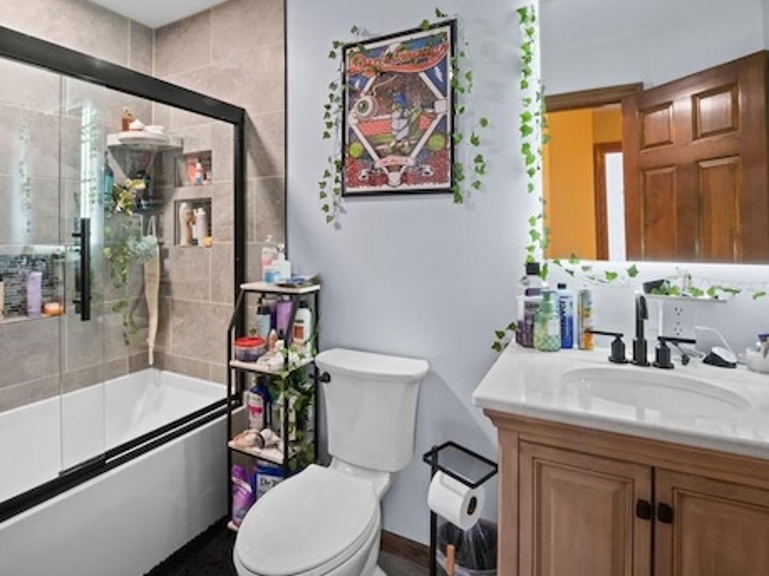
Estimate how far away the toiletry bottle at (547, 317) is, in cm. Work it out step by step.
Edges: (547, 290), (547, 351)
True size ~ 20.1 cm
Apparent size = 351 - 290 = 61 px
Focal length ~ 460 px
Depth = focal length * true size / apparent size = 460 * 20.1 / 61 = 151.6 cm
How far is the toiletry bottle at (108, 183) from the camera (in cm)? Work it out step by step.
Edges: (107, 159), (105, 202)
True size ~ 20.7 cm
Apparent size = sqrt((107 - 105)**2 + (202 - 159)**2) = 43 px
Depth = focal length * true size / apparent size = 460 * 20.7 / 43 = 221.4 cm
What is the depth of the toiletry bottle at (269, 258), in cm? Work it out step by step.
Edges: (272, 234), (263, 281)
True size ~ 21.5 cm
Apparent size = sqrt((272 - 263)**2 + (281 - 234)**2) = 48 px
Depth = focal length * true size / apparent size = 460 * 21.5 / 48 = 206.0 cm
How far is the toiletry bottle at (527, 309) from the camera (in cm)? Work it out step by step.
Edges: (535, 261), (523, 346)
True size ~ 28.9 cm
Apparent size = sqrt((535 - 523)**2 + (346 - 261)**2) = 86 px
Depth = focal length * true size / apparent size = 460 * 28.9 / 86 = 154.6 cm
